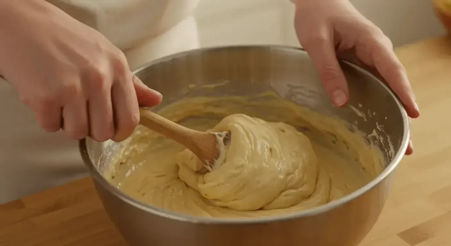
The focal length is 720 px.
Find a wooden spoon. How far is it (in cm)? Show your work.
Location: (188, 136)
Endpoints: (139, 113), (220, 152)
Size in the image = √((220 − 139)² + (152 − 113)²) = 90 px
True size ≈ 7.9 cm
Distance from the camera = focal length × true size ÷ size in the image = 720 × 7.9 ÷ 90 = 63.2 cm
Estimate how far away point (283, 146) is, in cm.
66.0
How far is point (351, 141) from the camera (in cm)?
67.2
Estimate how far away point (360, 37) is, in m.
0.625
